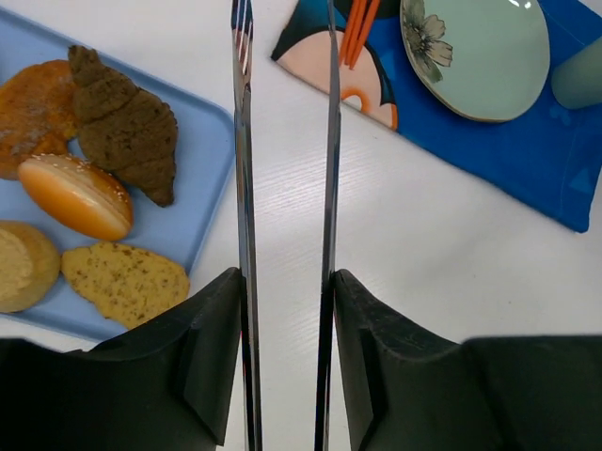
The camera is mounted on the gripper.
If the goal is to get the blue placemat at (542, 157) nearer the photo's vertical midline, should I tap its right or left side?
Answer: Right
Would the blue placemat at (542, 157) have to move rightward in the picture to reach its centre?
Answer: No
